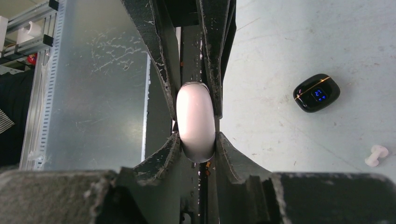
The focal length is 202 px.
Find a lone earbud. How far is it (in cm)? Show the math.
Position in the image: (376, 155)
Edges: (366, 164), (384, 146)
Size in the image = √((384 − 366)² + (164 − 146)²) = 25 px
True size ≈ 2.8 cm
Depth = focal length × true size / size in the image = 202 × 2.8 / 25 = 22.6 cm
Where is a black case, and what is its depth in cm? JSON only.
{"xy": [317, 93], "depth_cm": 26.7}
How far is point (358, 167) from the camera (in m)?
0.253
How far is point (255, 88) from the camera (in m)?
0.326
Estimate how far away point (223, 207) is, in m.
0.084
